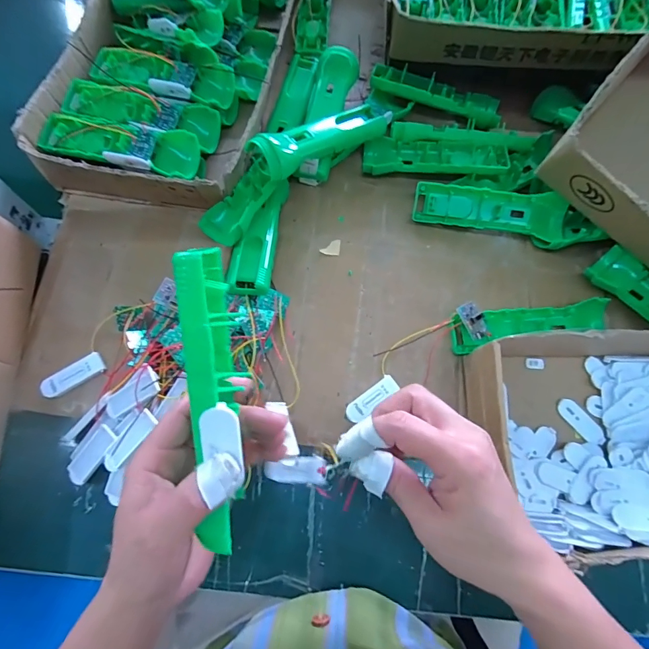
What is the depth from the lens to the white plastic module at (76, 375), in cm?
38.1
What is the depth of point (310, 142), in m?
0.42
